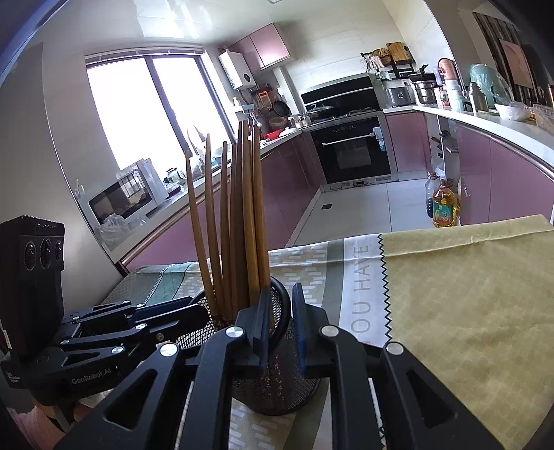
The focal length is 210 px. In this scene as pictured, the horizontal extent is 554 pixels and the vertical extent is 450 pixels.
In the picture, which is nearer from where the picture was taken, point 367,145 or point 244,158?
point 244,158

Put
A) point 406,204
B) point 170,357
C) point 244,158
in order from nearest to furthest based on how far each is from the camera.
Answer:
point 170,357, point 244,158, point 406,204

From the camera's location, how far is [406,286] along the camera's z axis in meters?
0.194

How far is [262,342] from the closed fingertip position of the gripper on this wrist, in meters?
0.053

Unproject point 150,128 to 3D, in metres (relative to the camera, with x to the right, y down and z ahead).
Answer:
(-1.037, -0.900, 1.317)

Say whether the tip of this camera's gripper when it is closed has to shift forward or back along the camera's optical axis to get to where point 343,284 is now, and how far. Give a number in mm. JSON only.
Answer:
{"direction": "forward", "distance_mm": 107}

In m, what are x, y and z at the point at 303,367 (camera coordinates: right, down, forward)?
(0.009, 0.048, 0.070)

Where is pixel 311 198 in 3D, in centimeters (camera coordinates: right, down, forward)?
(33.8, -42.6, 216.8)

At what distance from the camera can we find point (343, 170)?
7.217 feet

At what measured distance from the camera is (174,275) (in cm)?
40.2

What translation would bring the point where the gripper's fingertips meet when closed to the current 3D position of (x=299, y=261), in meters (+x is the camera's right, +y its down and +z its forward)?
(0.028, -0.007, 0.161)

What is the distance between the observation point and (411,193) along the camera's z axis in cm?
170.9

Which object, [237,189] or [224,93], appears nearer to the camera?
[237,189]

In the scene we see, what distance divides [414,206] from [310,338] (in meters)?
1.885

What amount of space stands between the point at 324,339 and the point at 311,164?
93.45 inches

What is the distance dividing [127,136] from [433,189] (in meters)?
2.265

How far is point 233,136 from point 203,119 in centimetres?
44.3

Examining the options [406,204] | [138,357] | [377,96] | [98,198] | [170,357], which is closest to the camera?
[170,357]

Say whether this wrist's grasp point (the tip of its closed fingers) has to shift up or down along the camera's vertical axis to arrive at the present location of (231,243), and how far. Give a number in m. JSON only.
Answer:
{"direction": "up", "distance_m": 0.034}

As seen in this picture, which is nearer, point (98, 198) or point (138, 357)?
point (138, 357)

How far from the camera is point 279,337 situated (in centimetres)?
10.3

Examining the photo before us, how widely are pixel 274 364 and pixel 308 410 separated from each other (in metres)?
0.079

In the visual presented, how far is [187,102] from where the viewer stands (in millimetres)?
1647

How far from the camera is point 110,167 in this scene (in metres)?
0.976

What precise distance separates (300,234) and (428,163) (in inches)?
60.79

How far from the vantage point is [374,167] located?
2.028m

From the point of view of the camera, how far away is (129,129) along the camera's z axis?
3.744ft
